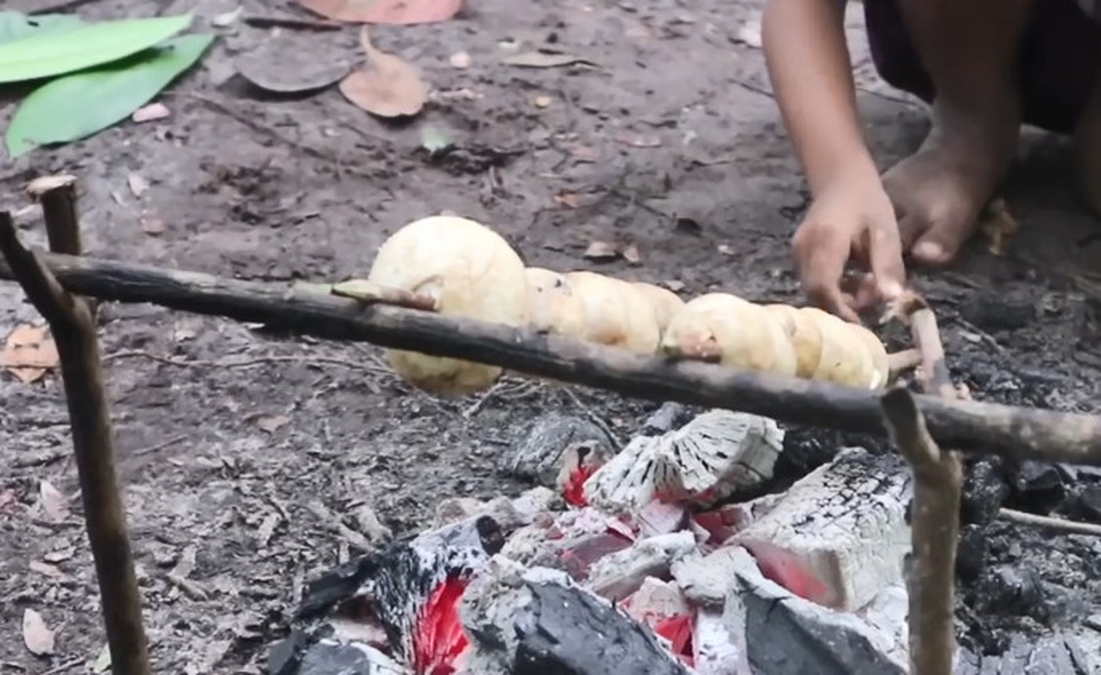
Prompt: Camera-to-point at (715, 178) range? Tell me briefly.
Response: It's 2.25 m away.

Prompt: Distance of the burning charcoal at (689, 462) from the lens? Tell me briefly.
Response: Depth: 1.52 m.

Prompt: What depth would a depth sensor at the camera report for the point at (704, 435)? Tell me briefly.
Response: Around 1.53 m.

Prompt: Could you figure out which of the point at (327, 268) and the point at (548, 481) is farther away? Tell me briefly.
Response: The point at (327, 268).

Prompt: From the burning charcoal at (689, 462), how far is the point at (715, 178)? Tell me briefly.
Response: 0.78 m or so.

